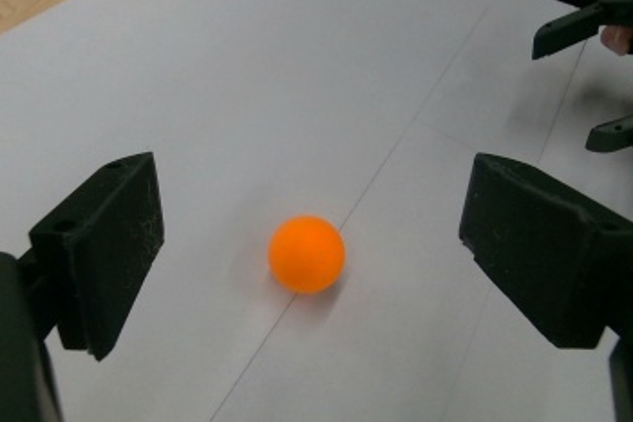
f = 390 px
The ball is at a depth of nineteen centimetres.
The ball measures four centimetres across.
